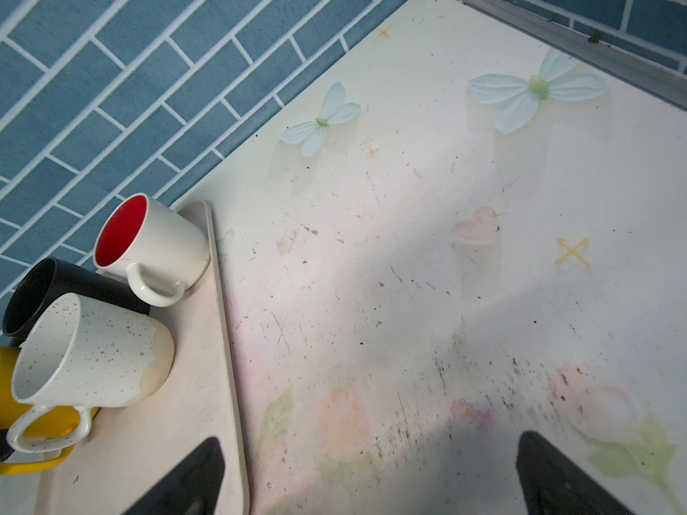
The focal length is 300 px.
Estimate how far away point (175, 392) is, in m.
0.308
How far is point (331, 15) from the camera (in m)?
0.419
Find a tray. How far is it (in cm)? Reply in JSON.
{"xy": [141, 438], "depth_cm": 30.4}
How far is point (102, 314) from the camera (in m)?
0.270
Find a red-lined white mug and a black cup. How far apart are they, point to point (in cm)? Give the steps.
Red-lined white mug: at (150, 246), depth: about 30.3 cm
Black cup: at (55, 277), depth: about 30.5 cm
Offset across the image: about 10.3 cm
Depth offset = 30.5 - 30.3 = 0.2 cm
Distance = sqrt(offset across the image^2 + depth offset^2) = sqrt(10.3^2 + 0.2^2) = 10.3 cm
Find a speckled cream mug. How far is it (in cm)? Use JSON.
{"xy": [97, 353], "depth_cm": 25.8}
